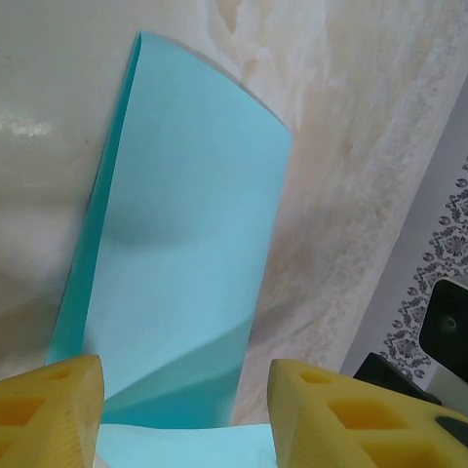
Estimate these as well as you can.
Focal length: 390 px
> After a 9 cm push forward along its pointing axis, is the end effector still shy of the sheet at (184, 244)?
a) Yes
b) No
b)
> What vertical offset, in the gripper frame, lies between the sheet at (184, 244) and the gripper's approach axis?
Up: 1.3 cm
